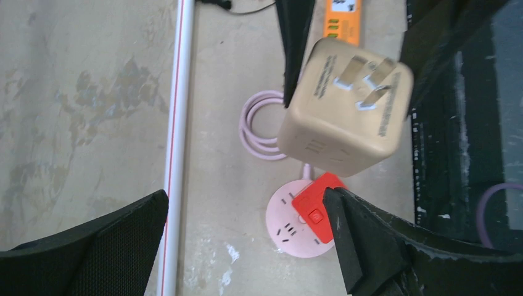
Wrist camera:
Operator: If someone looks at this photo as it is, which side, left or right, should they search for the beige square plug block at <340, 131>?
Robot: right
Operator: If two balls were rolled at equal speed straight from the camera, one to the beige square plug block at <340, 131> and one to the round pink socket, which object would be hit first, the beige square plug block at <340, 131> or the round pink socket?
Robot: the beige square plug block
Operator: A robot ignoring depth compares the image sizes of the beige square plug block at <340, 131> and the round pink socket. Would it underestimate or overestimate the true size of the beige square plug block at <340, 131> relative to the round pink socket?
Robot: overestimate
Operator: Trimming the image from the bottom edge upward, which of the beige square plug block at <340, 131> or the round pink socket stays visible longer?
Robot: the beige square plug block
